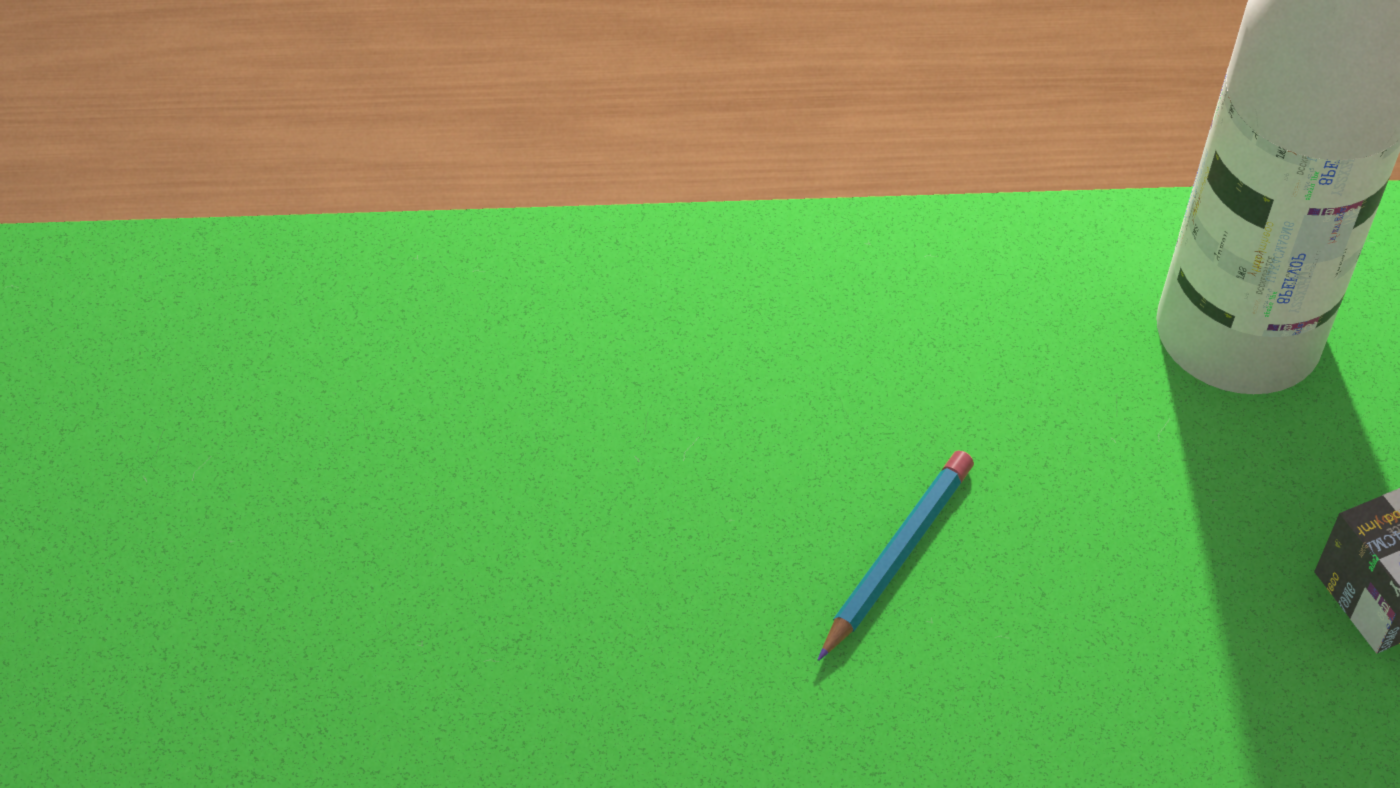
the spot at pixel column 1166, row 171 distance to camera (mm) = 2032
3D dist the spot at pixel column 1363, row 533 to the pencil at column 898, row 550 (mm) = 188
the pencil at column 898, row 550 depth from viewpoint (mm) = 1004
